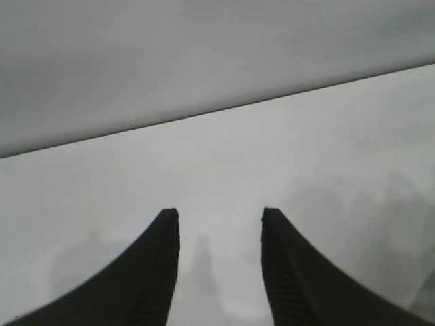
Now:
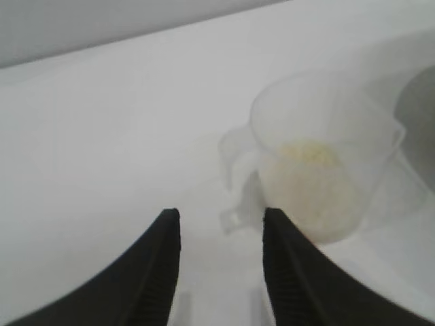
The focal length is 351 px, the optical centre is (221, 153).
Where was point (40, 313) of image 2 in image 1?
on the gripper
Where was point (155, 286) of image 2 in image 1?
on the gripper
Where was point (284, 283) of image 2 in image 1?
on the gripper
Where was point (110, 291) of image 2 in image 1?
on the gripper
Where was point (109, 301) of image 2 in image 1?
on the gripper
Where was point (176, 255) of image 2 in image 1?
on the gripper
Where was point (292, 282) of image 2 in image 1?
on the gripper
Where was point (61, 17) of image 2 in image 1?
out of view
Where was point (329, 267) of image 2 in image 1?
on the gripper
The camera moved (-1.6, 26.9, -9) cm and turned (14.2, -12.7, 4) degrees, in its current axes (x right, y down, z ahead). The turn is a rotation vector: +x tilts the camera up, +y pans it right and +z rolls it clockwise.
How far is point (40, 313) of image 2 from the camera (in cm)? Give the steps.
Match in image 1: it moves with the camera, so can't triangulate
Depth by eye ≈ 6.4 cm
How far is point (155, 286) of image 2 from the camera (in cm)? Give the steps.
Match in image 1: it moves with the camera, so can't triangulate
Depth by eye ≈ 8.3 cm
